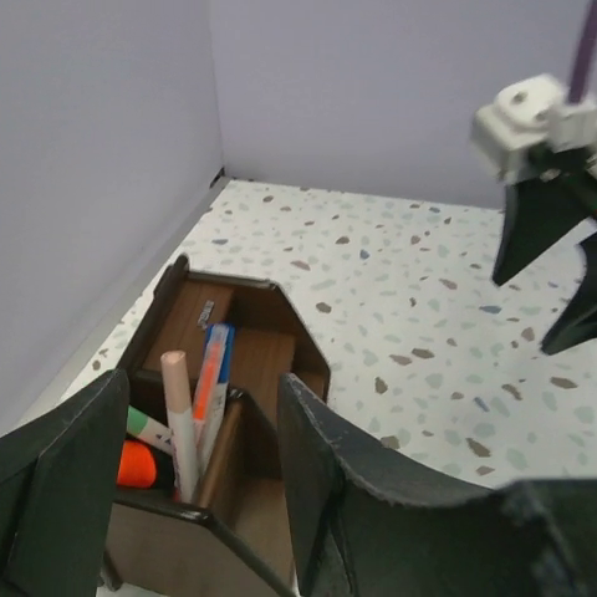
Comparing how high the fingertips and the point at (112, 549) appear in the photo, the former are higher.
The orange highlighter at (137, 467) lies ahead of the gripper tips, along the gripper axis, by 2.8 centimeters.
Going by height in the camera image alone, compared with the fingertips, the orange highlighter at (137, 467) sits lower.
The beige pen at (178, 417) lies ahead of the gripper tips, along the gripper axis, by 4.4 centimeters.
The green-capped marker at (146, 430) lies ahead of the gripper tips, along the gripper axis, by 4.7 centimeters.
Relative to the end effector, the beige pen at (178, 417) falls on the left.
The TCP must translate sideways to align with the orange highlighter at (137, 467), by 4.1 centimeters to the left.
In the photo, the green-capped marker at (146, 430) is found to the left of the gripper.
